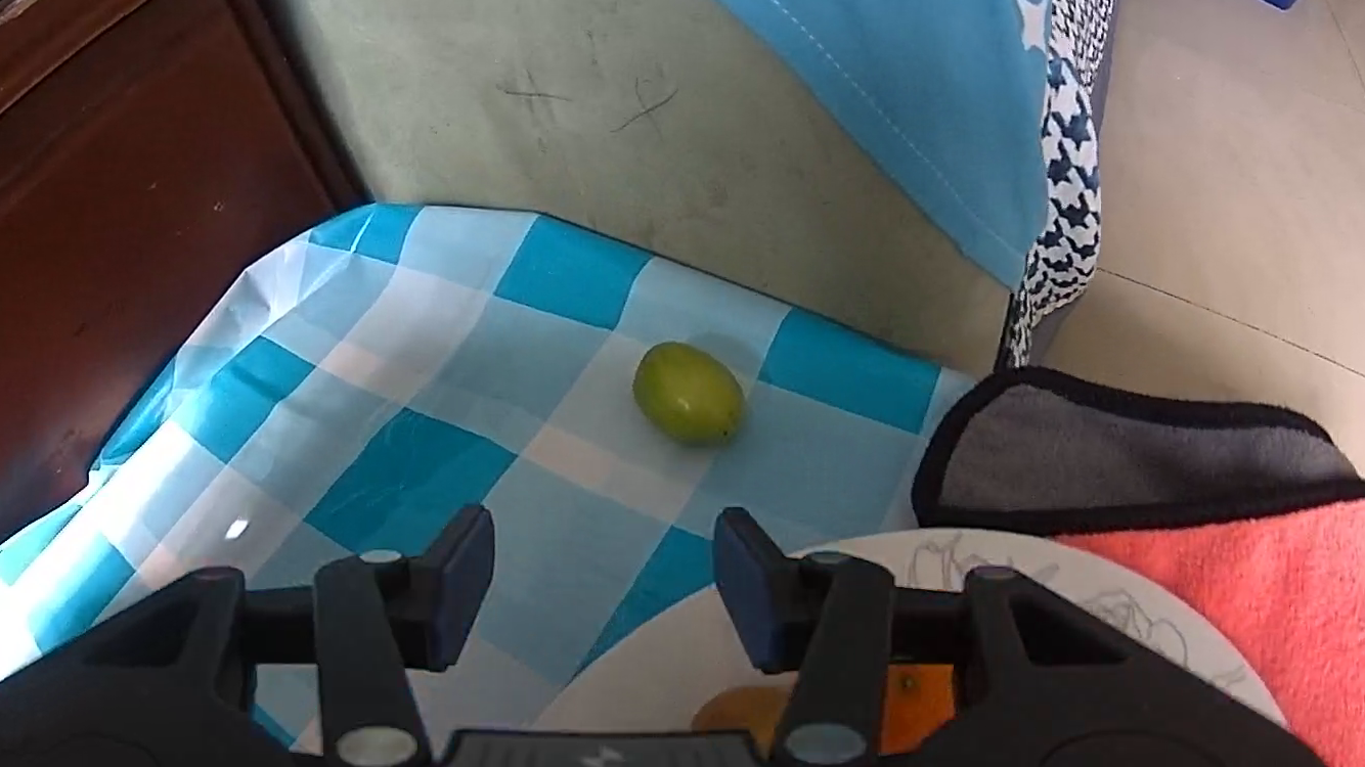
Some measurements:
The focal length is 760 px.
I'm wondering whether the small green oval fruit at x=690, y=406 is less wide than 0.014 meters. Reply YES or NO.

NO

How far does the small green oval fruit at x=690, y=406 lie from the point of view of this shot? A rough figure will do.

0.22 meters

